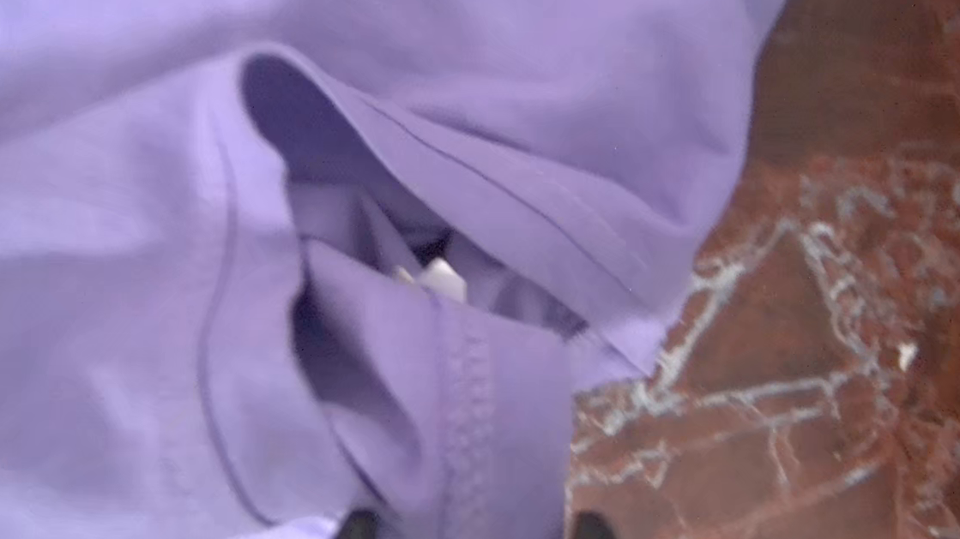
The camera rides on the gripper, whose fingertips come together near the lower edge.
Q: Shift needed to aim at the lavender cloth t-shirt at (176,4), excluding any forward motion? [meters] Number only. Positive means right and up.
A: (-0.061, 0.067)
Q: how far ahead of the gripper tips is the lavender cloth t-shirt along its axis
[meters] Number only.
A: 0.070
